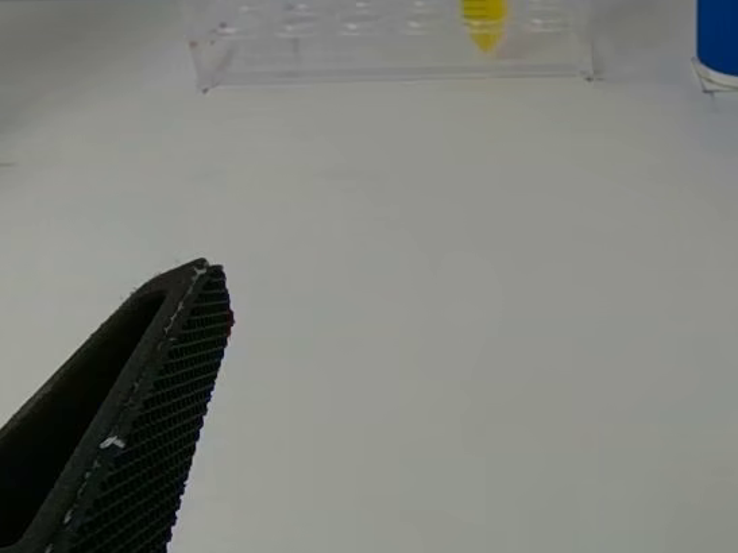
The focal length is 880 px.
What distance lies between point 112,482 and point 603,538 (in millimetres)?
190

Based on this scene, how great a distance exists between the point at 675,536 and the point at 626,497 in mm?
20

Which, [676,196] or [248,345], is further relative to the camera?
[676,196]

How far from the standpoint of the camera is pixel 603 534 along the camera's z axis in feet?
0.810

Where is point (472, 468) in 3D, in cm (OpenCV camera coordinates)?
(3.3, 6.1, 27.5)

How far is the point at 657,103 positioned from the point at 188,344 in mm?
420

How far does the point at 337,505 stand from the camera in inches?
10.62

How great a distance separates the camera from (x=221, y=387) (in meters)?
0.320

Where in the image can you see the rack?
(378, 2)

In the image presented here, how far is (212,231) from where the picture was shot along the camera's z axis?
41.1 cm

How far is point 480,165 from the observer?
436 millimetres

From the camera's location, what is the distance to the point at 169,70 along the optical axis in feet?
1.874

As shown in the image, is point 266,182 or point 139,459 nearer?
point 139,459

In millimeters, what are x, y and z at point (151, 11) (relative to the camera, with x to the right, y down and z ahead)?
(-154, -191, 671)

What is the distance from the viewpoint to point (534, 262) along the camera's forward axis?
364 mm

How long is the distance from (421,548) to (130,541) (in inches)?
6.81

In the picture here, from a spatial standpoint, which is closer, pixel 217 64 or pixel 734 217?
pixel 734 217

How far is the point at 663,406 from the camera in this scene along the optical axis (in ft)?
0.941
